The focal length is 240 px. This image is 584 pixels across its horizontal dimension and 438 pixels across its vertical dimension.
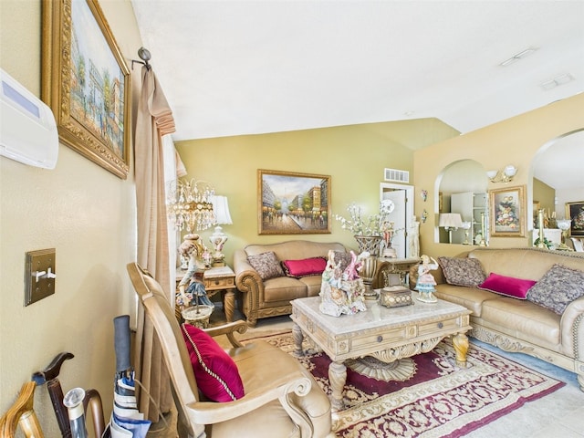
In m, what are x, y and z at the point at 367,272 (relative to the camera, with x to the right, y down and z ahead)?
(0.75, 0.53, 2.37)

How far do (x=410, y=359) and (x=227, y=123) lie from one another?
3.38 metres

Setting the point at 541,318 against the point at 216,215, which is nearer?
the point at 541,318

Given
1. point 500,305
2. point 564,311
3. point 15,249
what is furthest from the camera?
point 500,305

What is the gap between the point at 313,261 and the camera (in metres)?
3.69

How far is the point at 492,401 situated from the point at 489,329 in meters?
0.88

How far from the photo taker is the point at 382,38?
2.08 metres

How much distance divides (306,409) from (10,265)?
1178 mm

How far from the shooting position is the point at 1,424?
478mm

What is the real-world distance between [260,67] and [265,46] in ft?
0.78

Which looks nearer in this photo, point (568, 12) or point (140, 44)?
point (140, 44)

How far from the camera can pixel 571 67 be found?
3020 millimetres

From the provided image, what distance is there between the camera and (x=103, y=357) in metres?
1.09

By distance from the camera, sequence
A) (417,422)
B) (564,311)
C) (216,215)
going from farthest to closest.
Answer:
(216,215) > (564,311) > (417,422)

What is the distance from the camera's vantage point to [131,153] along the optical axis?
1.43 meters

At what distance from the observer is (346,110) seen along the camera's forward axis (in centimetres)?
366

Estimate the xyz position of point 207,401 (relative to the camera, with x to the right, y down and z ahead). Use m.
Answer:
(-0.36, 0.78, 1.02)

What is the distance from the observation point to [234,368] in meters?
1.06

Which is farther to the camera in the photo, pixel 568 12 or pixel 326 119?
pixel 326 119

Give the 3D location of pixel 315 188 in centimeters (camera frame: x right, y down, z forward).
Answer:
(43, -57, 442)

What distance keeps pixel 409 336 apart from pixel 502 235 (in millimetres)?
2974

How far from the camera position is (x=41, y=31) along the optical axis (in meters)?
0.67

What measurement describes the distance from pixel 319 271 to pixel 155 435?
2.52m
